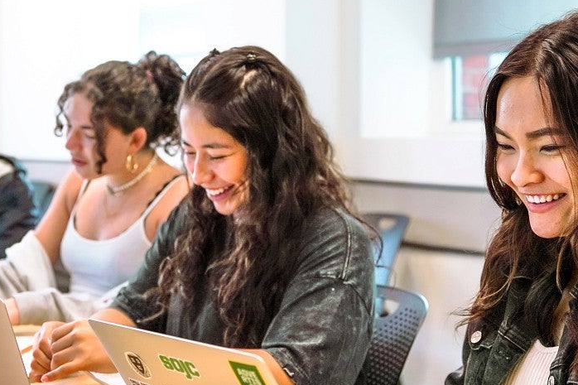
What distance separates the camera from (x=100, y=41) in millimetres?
5298

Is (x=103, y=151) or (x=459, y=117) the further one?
(x=459, y=117)

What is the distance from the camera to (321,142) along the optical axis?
1.98 metres

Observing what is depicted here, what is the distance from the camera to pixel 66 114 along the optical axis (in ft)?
9.70

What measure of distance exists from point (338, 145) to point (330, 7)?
0.45m

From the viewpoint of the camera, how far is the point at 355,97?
3606 mm

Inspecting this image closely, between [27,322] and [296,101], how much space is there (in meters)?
0.93

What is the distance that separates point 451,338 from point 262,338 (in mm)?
1496

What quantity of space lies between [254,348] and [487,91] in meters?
0.63

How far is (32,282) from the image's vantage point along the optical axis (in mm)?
2903

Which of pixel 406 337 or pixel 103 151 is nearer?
pixel 406 337

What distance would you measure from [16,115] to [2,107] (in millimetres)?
235

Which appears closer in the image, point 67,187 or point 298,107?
point 298,107

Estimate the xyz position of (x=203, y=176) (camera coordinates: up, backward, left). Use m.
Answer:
(0.03, -1.92, 0.15)

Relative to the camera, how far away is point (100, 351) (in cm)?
180

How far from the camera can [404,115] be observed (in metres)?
3.68

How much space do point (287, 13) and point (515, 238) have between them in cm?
210

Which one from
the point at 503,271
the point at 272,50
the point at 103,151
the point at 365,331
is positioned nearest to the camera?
the point at 503,271

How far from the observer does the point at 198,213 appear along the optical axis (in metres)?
2.07

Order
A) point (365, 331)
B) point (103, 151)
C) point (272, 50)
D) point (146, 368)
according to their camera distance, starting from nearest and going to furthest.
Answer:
point (146, 368) → point (365, 331) → point (103, 151) → point (272, 50)

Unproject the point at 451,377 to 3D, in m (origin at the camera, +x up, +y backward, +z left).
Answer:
(-0.26, -1.59, -0.23)

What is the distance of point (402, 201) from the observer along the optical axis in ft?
11.4

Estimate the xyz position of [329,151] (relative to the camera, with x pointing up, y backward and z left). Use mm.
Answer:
(74, -2008, -71)
